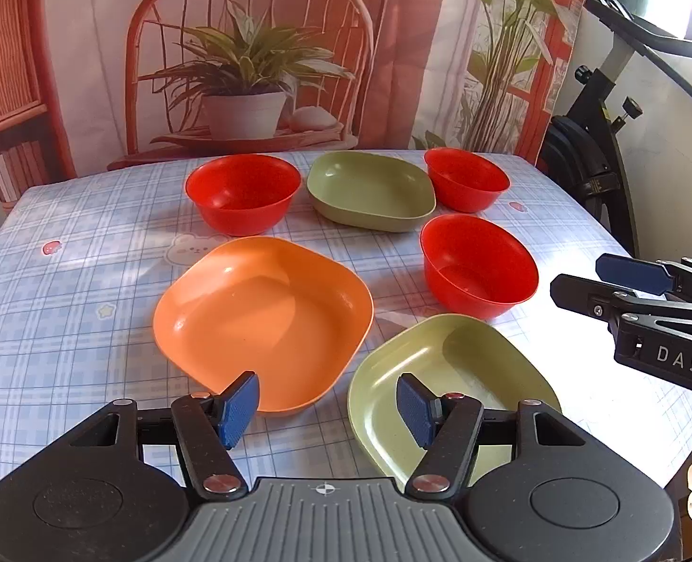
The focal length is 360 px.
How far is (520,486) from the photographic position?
2.11 inches

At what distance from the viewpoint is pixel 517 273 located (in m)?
0.320

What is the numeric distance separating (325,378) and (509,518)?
202mm

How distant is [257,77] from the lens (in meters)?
0.502

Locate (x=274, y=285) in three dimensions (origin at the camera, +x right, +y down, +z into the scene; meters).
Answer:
(-0.062, 0.004, 0.303)

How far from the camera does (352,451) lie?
21.7 centimetres

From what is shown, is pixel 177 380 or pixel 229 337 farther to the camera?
pixel 229 337

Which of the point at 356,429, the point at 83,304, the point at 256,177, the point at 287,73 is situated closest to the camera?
the point at 356,429

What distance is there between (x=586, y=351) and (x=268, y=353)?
315mm

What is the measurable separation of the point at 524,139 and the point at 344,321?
74.9 centimetres

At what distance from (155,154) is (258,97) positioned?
208 mm

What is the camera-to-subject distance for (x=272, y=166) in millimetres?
377

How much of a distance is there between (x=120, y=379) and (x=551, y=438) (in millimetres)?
271

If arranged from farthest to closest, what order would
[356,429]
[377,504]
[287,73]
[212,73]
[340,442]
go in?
[287,73] > [212,73] > [340,442] > [356,429] > [377,504]

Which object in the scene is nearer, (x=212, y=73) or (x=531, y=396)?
(x=531, y=396)

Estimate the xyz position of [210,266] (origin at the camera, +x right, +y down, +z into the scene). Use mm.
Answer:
(-112, -13, 280)

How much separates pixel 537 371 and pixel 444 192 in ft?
0.836

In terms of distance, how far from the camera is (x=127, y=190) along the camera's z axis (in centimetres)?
39.7

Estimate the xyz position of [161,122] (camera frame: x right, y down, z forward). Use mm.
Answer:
(-307, -272, 500)

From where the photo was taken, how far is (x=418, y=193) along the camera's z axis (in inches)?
16.82

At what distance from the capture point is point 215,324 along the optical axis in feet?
0.873

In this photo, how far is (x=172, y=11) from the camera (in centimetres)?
36.8

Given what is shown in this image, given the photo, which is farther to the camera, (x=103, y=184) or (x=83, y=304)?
(x=103, y=184)
